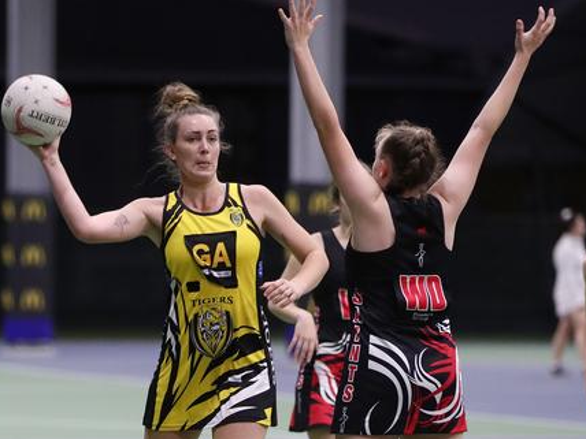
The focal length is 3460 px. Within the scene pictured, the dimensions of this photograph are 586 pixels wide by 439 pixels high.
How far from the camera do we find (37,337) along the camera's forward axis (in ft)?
170

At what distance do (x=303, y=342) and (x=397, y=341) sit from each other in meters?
1.84

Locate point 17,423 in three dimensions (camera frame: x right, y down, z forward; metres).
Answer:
(-2.56, 1.89, 32.00)

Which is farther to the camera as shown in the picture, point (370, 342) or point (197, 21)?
point (197, 21)

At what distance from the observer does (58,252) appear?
68.9 meters

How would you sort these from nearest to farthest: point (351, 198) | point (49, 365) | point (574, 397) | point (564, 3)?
1. point (351, 198)
2. point (574, 397)
3. point (49, 365)
4. point (564, 3)

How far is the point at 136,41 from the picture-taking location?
68103 millimetres

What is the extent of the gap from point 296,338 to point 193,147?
3.52 ft

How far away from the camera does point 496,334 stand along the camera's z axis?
2404 inches

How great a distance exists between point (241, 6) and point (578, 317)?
26.5 m

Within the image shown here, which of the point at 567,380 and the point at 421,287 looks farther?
the point at 567,380

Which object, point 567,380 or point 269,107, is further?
point 269,107

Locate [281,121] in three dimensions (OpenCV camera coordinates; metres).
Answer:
(-0.23, -1.98, 69.57)

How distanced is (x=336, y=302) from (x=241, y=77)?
165 ft

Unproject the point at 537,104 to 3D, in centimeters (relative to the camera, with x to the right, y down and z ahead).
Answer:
(458, -215, 6480)

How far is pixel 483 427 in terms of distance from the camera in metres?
31.4

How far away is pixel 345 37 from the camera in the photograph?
6715 cm

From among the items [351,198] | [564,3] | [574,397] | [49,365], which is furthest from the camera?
[564,3]

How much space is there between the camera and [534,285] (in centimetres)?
6389

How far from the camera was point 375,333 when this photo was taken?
12808mm

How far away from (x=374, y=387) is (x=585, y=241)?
48885 millimetres

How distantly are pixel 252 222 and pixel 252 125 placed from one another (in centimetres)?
5550

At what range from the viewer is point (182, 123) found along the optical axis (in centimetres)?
1407
